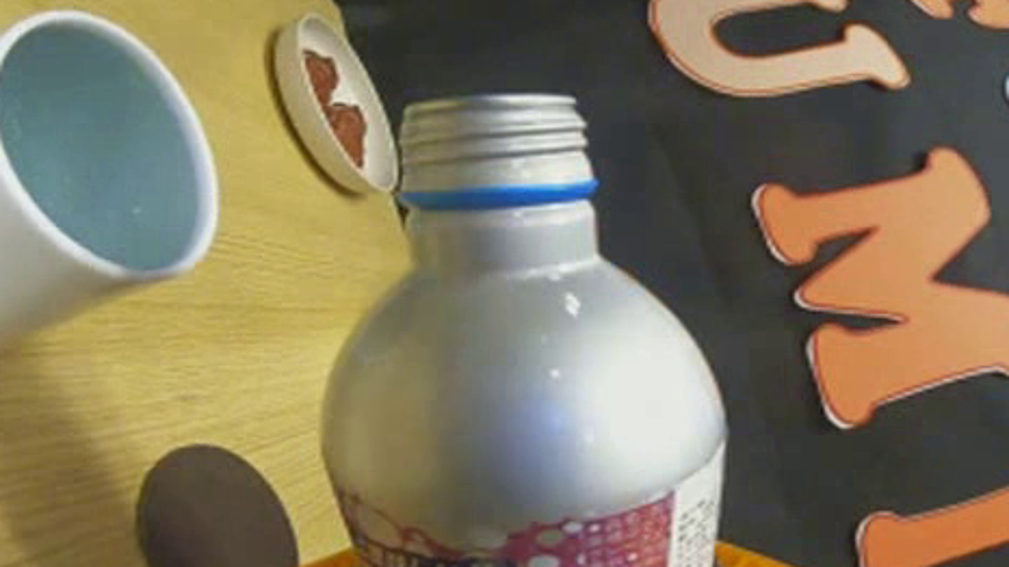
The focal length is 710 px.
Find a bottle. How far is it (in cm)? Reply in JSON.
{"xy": [520, 394], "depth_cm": 9.4}
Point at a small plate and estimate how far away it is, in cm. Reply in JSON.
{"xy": [299, 37], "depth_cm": 47.3}
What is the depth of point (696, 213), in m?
0.82
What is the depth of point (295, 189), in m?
0.46
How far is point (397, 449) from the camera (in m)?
0.10
